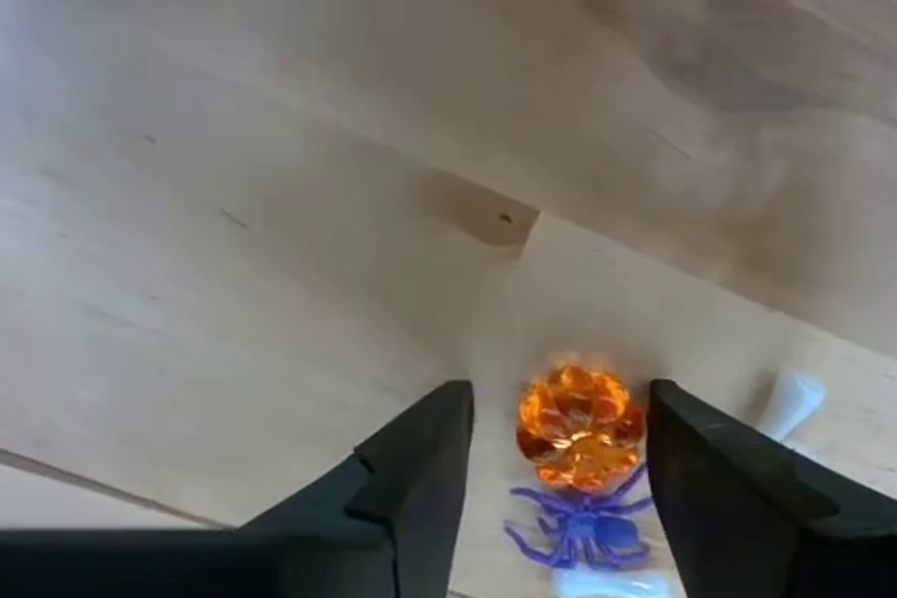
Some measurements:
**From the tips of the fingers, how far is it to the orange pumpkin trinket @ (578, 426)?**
roughly 0.4 cm

